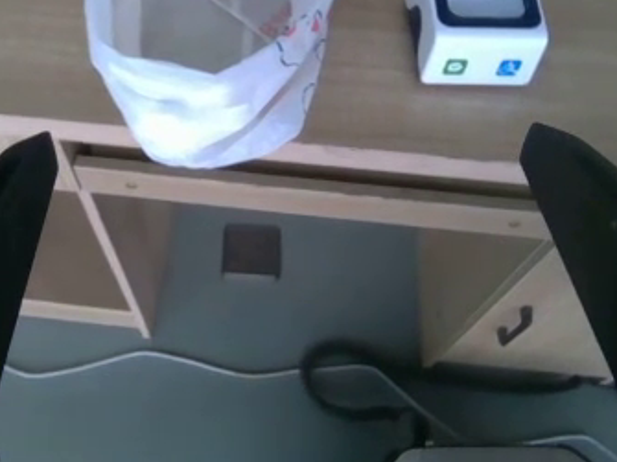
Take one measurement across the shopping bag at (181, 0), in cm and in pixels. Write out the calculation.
Actual span ≈ 18.5 cm
Endpoints: (85, 0), (332, 0)
Span in pixels = 332 - 85 = 247 px
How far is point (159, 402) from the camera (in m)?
1.067
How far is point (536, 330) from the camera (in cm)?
85.3
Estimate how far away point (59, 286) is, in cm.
104.5
